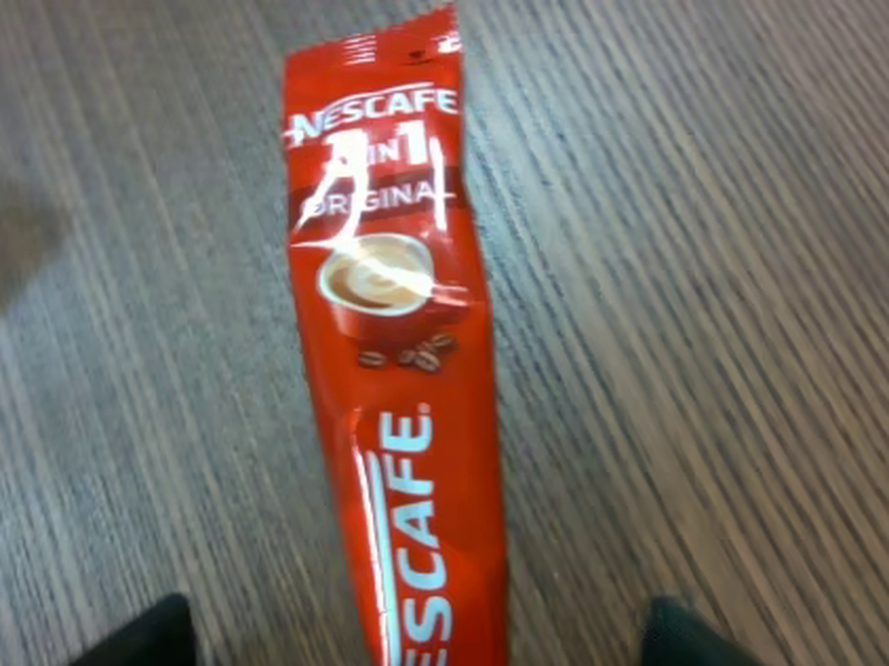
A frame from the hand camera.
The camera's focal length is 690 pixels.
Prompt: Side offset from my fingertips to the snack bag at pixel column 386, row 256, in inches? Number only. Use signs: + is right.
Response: -0.2

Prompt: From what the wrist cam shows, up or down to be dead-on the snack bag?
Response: up

